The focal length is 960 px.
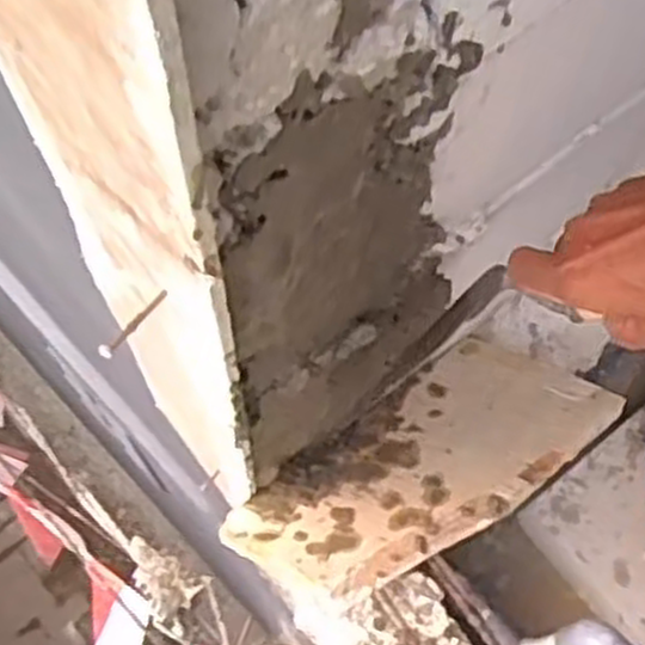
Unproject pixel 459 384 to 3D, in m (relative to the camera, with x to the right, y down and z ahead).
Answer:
(0.123, 0.056, 0.866)

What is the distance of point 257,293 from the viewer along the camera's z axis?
44.9 cm

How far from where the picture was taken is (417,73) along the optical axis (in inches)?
14.33

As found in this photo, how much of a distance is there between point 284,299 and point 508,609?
0.730m

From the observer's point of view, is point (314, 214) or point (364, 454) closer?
point (314, 214)

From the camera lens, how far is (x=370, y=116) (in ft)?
1.207

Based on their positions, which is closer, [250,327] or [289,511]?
[250,327]

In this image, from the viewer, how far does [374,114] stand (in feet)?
1.204

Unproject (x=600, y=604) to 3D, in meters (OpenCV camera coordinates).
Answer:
(0.306, 0.311, 1.052)

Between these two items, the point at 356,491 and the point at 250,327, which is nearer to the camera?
the point at 250,327

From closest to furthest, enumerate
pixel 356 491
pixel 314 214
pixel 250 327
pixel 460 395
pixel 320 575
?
pixel 314 214
pixel 250 327
pixel 320 575
pixel 356 491
pixel 460 395

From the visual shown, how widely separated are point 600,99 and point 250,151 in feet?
1.264

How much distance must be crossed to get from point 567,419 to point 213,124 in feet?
1.891

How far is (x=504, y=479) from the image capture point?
75.6cm

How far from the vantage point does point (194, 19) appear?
0.882 ft

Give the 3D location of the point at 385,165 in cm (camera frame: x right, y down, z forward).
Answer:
(2.7, -6.8, 41.6)

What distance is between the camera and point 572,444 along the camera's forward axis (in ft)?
2.599

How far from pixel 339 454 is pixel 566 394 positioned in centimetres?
21.1

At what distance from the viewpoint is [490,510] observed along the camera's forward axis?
74.0 cm

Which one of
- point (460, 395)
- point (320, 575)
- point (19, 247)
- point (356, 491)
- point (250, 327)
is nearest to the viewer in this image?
point (250, 327)

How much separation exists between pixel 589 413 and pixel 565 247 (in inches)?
14.59

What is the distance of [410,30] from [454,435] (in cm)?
50.6

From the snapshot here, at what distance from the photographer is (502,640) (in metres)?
0.906
